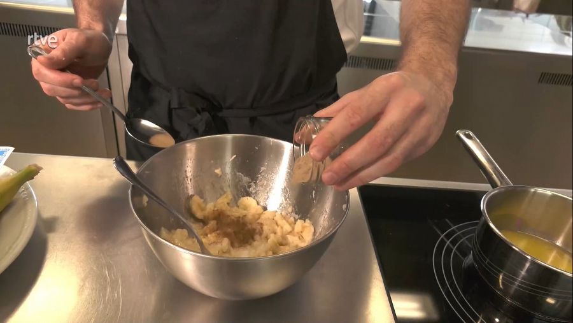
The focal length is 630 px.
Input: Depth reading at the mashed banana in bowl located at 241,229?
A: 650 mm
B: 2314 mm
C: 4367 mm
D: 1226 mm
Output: A
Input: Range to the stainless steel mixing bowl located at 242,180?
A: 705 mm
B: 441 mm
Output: A
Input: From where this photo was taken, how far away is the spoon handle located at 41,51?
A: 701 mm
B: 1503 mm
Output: A
